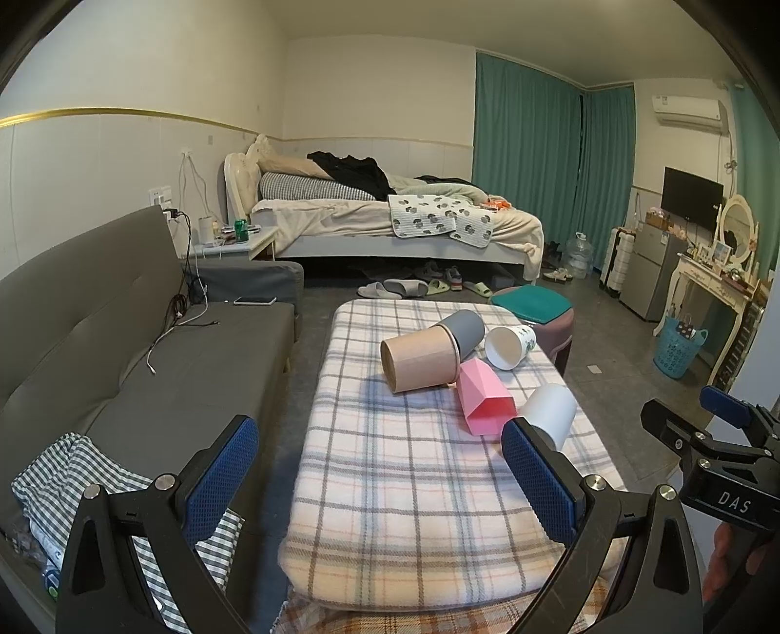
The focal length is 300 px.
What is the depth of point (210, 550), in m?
0.323
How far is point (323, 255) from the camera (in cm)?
182.7
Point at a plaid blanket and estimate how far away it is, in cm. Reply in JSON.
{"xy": [410, 511], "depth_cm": 25.6}
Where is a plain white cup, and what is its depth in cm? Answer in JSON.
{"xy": [507, 344], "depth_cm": 45.0}
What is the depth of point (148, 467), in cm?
44.0
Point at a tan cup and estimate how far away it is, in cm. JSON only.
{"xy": [418, 360], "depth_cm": 37.6}
